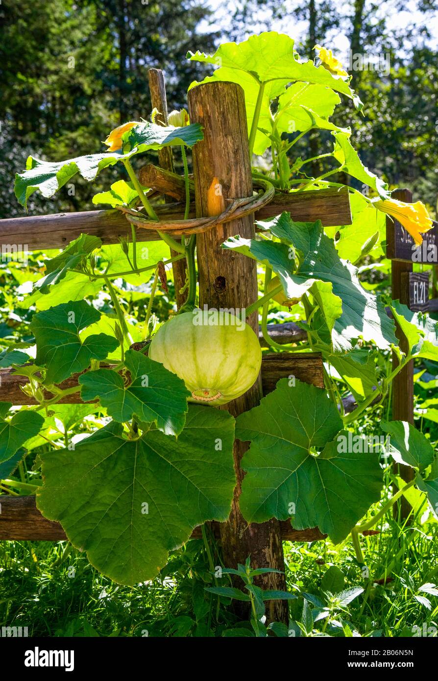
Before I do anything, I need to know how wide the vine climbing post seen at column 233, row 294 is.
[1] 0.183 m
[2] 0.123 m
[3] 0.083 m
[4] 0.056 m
2
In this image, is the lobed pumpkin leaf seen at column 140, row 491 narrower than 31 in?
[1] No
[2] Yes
2
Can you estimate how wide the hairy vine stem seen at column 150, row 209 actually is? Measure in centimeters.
1.6 cm.
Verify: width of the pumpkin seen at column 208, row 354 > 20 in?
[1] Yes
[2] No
2
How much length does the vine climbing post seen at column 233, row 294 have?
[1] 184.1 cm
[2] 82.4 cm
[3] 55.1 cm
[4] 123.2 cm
4
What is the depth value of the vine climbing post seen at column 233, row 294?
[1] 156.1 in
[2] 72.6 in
2
